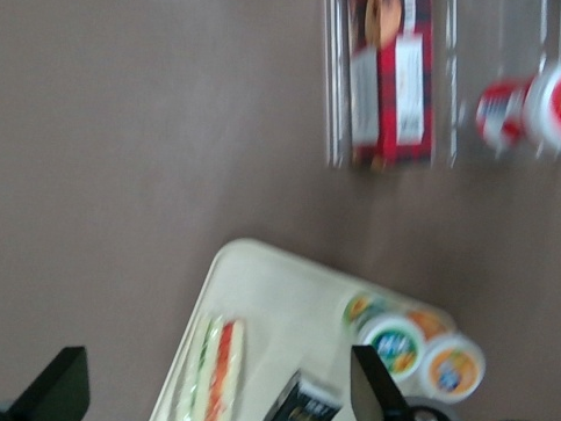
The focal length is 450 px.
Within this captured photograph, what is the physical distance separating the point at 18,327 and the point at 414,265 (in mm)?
416

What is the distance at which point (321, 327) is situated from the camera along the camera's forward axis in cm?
47.4

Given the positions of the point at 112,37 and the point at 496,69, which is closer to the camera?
the point at 112,37

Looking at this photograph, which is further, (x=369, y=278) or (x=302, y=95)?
(x=369, y=278)

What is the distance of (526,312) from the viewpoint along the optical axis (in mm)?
492

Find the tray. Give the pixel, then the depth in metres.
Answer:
(258, 289), 0.462 metres

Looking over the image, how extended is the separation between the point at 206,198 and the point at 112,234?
102mm

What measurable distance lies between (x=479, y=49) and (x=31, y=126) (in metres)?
0.446

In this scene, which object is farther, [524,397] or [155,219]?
[524,397]

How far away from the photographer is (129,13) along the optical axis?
41.5cm

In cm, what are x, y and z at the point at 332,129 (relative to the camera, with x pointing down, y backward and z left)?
(-8.1, -44.7, -5.1)

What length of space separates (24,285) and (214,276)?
0.641ft

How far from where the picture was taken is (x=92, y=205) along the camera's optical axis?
0.438 meters

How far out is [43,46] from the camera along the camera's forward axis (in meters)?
0.413

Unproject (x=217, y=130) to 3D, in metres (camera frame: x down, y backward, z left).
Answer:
(-0.079, -0.438, 0.062)

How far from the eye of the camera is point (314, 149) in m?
0.448

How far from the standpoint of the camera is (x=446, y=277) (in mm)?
479

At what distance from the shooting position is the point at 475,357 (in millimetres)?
400
